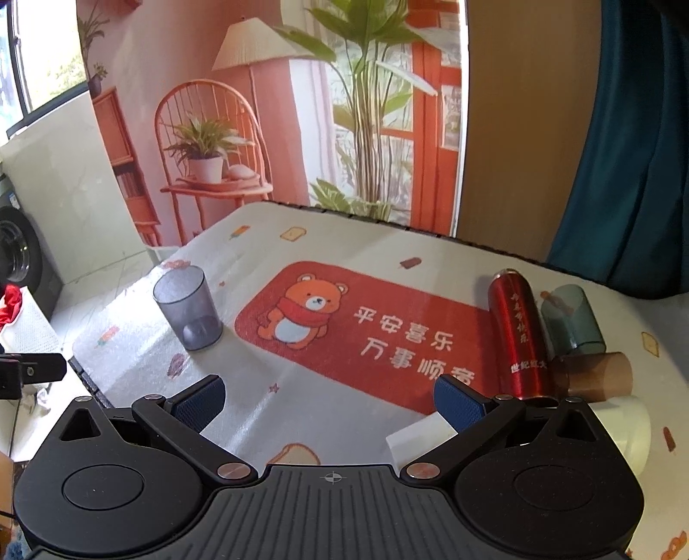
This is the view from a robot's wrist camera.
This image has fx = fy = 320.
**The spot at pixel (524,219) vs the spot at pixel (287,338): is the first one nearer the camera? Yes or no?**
No

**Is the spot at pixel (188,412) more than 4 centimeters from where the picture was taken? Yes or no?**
Yes

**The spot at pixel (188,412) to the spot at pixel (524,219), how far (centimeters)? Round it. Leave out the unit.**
63

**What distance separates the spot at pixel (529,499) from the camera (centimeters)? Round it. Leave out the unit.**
4

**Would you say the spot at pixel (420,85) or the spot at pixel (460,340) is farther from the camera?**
spot at pixel (420,85)

